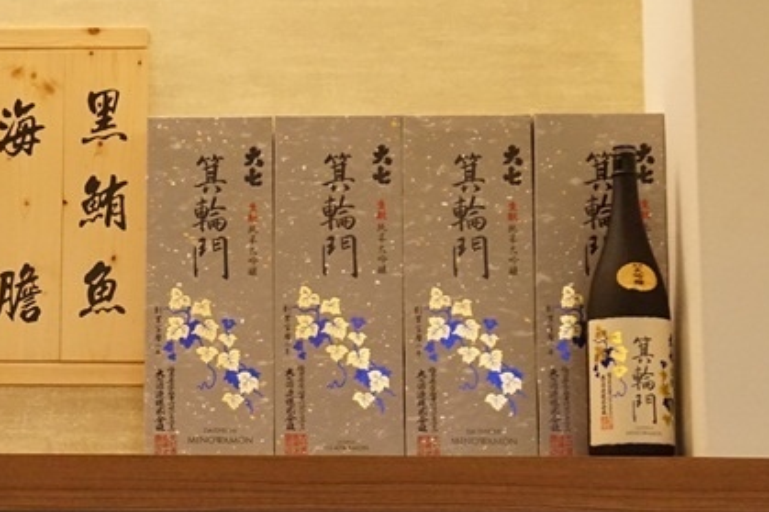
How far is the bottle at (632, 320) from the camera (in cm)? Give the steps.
Opposite edges: (626, 146), (632, 454)
Actual size: about 38.9 cm
Size in the image = sqrt((632 - 626)^2 + (454 - 146)^2) = 308 px
Focal length: about 2090 px
Depth = focal length * actual size / size in the image = 2090 * 38.9 / 308 = 264.0 cm
